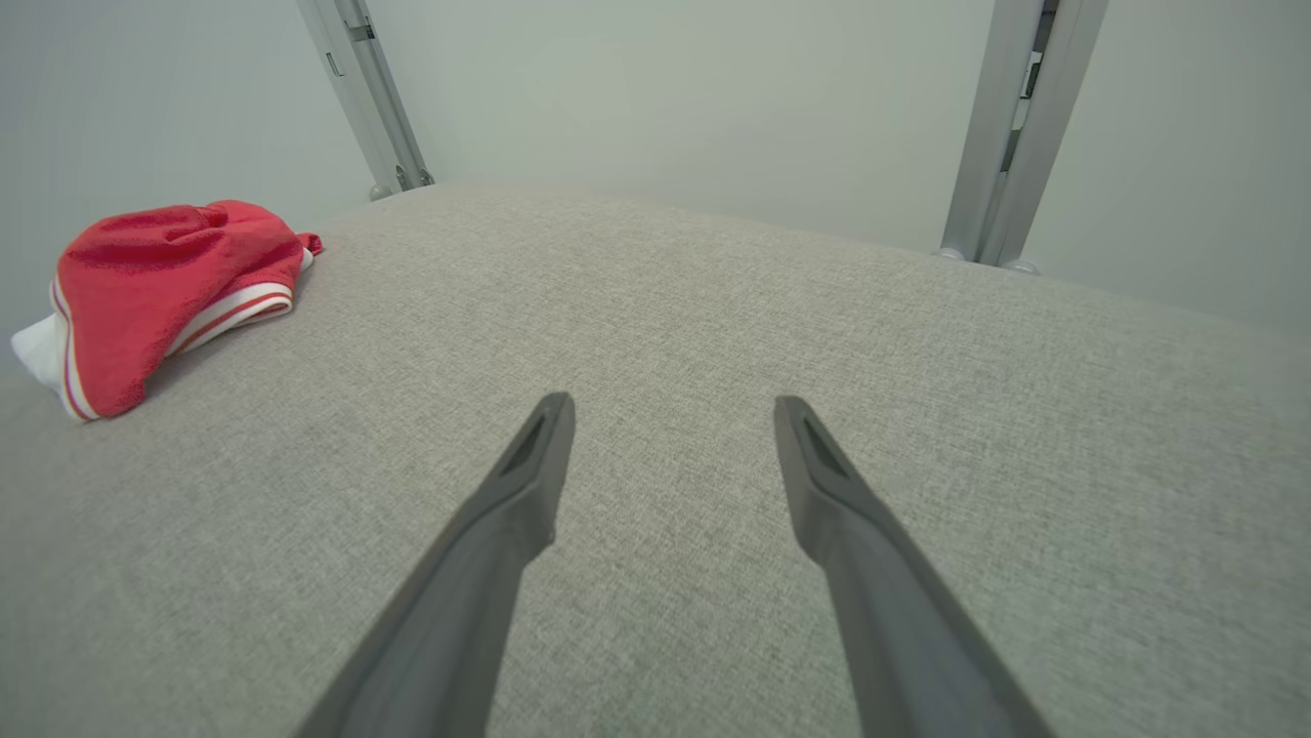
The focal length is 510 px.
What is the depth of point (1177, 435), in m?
0.155
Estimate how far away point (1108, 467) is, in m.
0.148
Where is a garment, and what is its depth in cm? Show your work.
Position in the image: (153, 278)
Opposite edges: (117, 215), (199, 346)
Span in pixels = sqrt((199 - 117)^2 + (346 - 215)^2) = 155 px
True span: about 7.9 cm
Depth = focal length * true span / span in pixels = 510 * 7.9 / 155 = 26.0 cm
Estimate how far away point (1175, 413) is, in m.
0.162
